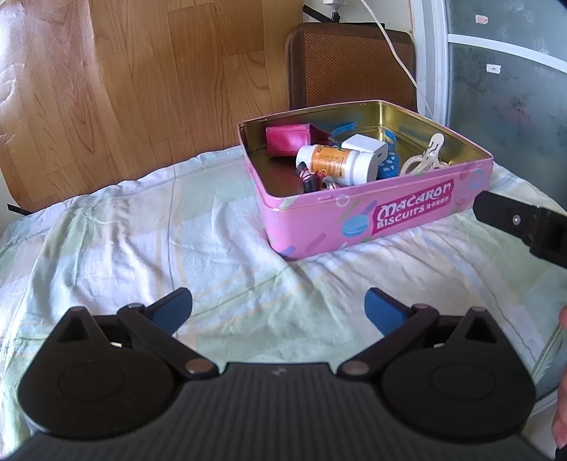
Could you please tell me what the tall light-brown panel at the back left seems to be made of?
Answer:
Wood, or a wood-effect board
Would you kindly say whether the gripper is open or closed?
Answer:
The gripper is open, with its two fingers spread apart.
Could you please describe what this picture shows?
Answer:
A black gripper with blue pads is in front of a pale checked sheet, on which sits an open pink tin holding a bottle, a magenta pouch and other small items, with wood-look and brown panels behind.
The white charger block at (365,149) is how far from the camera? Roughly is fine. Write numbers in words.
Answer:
Thirteen inches.
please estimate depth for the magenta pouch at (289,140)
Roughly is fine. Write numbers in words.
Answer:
Sixteen inches.
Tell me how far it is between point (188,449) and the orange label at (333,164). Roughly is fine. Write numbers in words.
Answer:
Thirteen inches.
